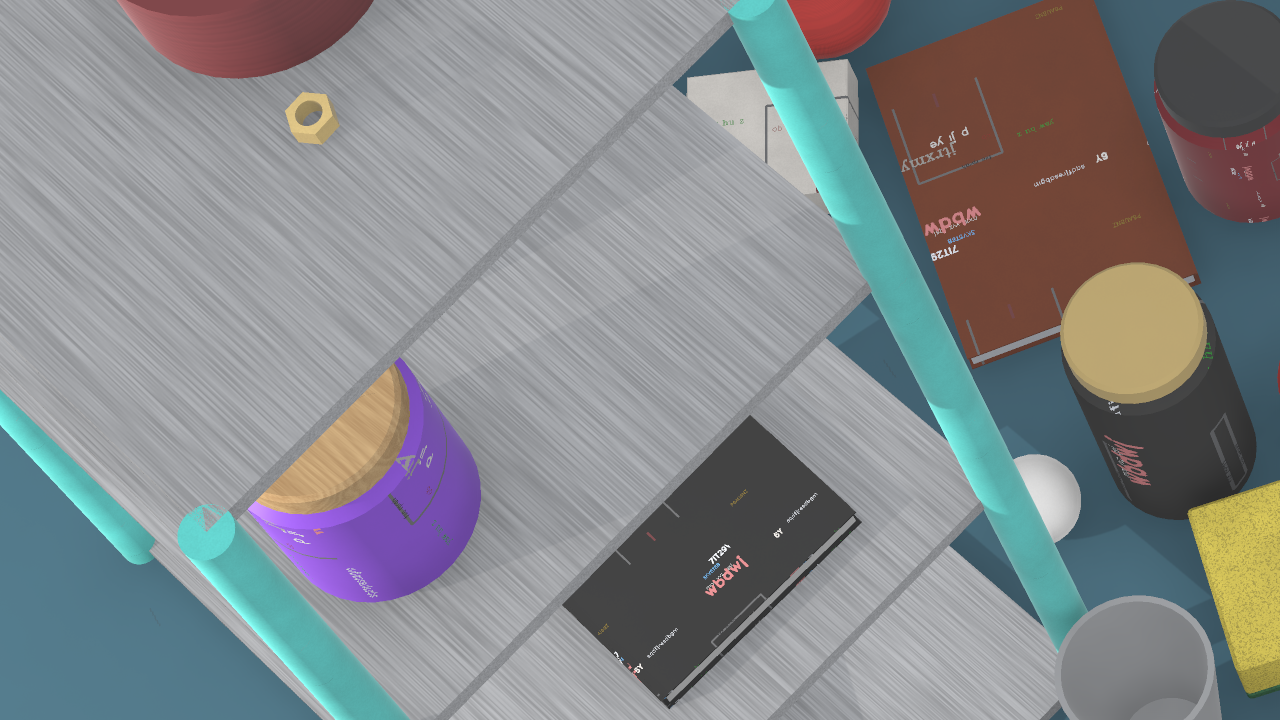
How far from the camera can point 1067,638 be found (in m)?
2.24

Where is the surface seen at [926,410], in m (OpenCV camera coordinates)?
(0.141, 0.025, 2.418)

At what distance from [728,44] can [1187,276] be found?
0.29 metres

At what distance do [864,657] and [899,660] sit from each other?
0.057ft

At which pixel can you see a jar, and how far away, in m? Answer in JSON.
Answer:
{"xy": [1157, 389], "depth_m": 2.227}

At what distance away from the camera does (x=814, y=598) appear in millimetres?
2133

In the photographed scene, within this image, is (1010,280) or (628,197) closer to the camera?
(628,197)

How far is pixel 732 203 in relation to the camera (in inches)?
77.30

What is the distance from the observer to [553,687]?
214.8 centimetres

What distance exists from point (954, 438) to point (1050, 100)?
43.0cm

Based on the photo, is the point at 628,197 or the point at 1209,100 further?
the point at 1209,100

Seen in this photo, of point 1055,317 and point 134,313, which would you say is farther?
point 1055,317

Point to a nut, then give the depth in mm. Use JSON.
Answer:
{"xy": [304, 109], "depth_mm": 1760}

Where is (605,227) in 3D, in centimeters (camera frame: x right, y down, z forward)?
(-1.4, -5.3, 197.4)

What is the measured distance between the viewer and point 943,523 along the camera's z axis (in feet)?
6.99

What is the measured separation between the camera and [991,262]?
7.965ft

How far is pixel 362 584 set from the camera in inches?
75.13

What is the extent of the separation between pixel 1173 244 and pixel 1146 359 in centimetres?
18.7

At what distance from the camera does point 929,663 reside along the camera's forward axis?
92.62 inches
